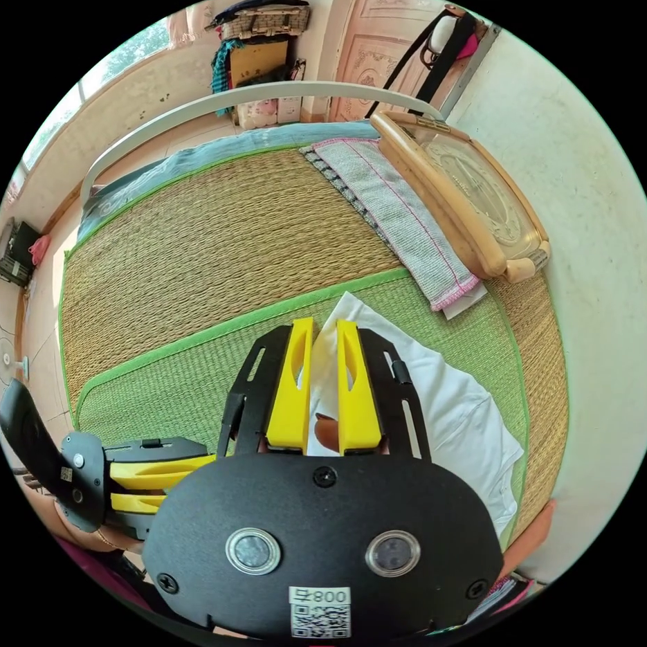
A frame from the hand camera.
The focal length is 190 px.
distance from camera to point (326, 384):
18cm
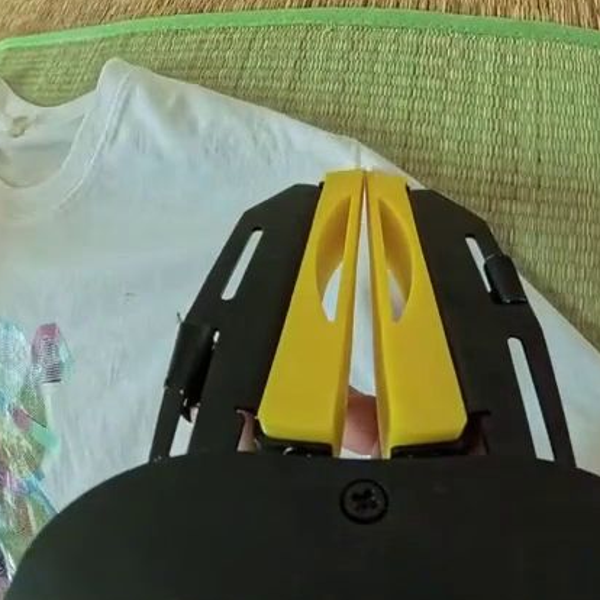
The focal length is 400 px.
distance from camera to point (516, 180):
17cm
